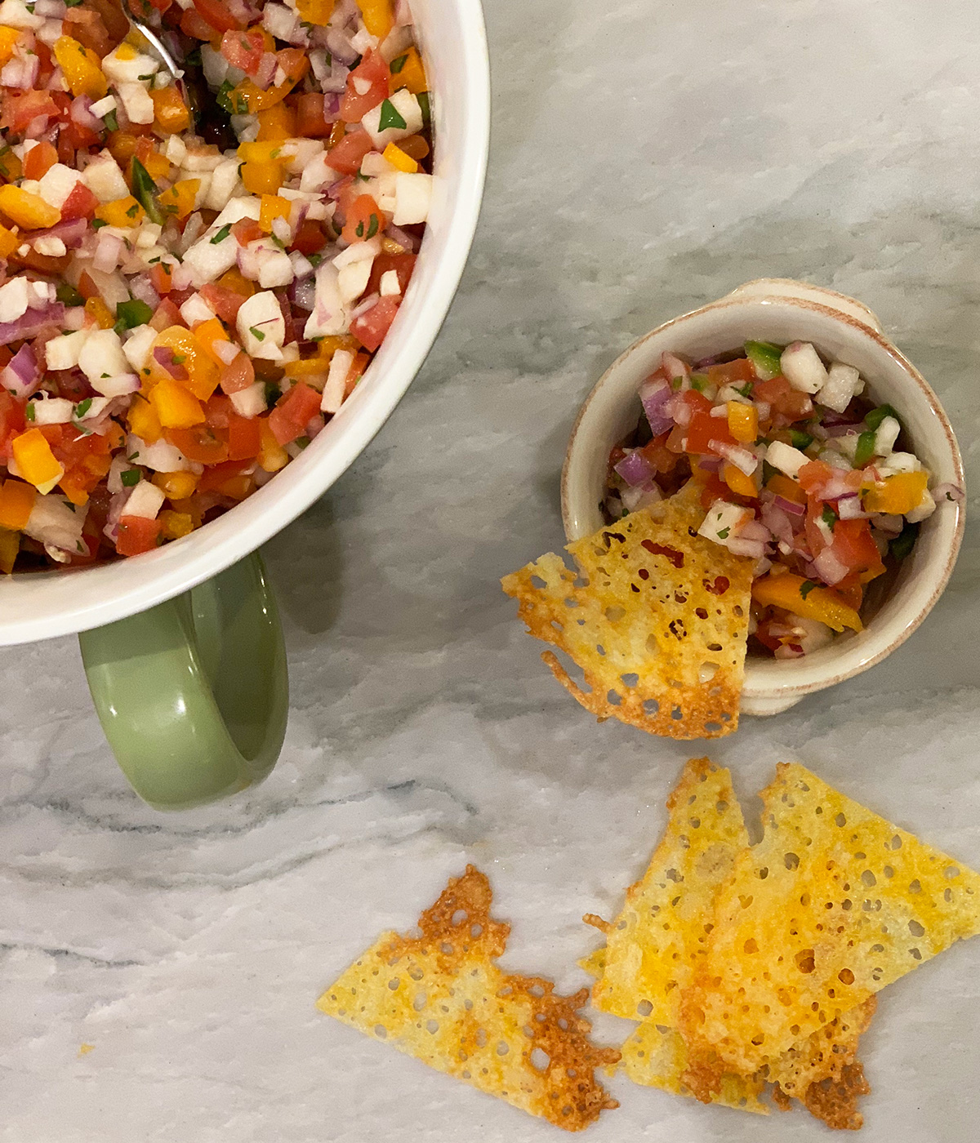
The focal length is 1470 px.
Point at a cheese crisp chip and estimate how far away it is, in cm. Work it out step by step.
Location: (474, 1011)
Edge pixels: (374, 945), (616, 1105)
Apparent size = sqrt((616 - 374)^2 + (1105 - 945)^2) = 290 px
Physical size: about 7.8 cm
Depth = focal length * physical size / apparent size = 1470 * 7.8 / 290 = 39.5 cm
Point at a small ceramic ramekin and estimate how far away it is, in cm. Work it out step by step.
Location: (884, 384)
Edge pixels: (685, 316), (915, 628)
Apparent size = sqrt((915 - 685)^2 + (628 - 316)^2) = 388 px
Physical size: about 9.1 cm
Depth = focal length * physical size / apparent size = 1470 * 9.1 / 388 = 34.5 cm
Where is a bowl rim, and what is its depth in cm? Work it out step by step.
Location: (908, 371)
Edge pixels: (726, 296), (863, 670)
Apparent size = sqrt((863 - 726)^2 + (670 - 296)^2) = 398 px
Physical size: about 9.3 cm
Depth = focal length * physical size / apparent size = 1470 * 9.3 / 398 = 34.3 cm
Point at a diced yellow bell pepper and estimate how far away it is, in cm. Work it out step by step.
Location: (805, 602)
Edge pixels: (755, 582), (860, 620)
Apparent size = sqrt((860 - 755)^2 + (620 - 582)^2) = 112 px
Physical size: about 2.7 cm
Depth = focal length * physical size / apparent size = 1470 * 2.7 / 112 = 35.4 cm
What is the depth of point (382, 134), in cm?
27.0
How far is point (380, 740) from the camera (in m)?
0.398
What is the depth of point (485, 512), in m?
0.387
